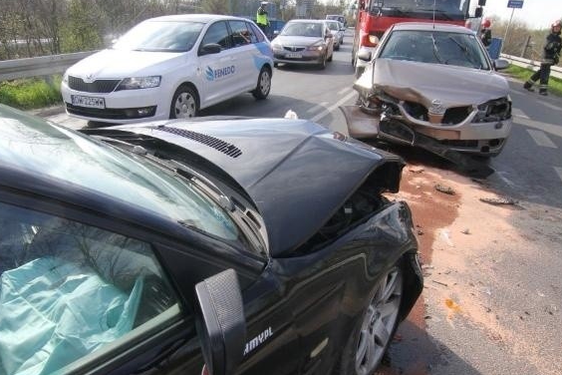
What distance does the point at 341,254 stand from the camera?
1858 mm

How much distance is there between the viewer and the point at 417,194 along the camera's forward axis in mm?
5056

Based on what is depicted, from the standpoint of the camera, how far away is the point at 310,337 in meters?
1.69

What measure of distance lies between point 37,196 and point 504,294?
11.3 feet

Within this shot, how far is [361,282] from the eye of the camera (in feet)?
6.52

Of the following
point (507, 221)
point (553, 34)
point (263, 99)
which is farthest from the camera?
point (553, 34)

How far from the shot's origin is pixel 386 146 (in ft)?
20.8

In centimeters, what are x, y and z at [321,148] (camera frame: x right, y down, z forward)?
(22, -22, 241)

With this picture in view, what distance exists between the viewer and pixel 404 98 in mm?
5731

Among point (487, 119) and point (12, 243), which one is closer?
point (12, 243)

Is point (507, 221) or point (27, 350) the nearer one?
point (27, 350)

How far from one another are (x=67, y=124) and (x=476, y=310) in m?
6.13

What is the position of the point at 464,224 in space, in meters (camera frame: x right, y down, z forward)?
(1.86, 0.38, 4.49)

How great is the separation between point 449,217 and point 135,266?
402cm

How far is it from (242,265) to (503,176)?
5.63 m

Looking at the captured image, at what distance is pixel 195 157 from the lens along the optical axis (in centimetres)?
210

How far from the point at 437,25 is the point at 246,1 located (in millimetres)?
27352

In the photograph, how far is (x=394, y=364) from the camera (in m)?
2.59

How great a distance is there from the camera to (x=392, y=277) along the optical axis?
2438 mm

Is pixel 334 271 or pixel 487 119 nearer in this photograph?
pixel 334 271

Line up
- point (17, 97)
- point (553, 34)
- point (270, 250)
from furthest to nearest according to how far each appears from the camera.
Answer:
1. point (553, 34)
2. point (17, 97)
3. point (270, 250)

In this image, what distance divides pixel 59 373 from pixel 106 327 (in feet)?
0.64

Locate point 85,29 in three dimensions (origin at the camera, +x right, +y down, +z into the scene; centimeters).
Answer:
(-540, -434, 1170)
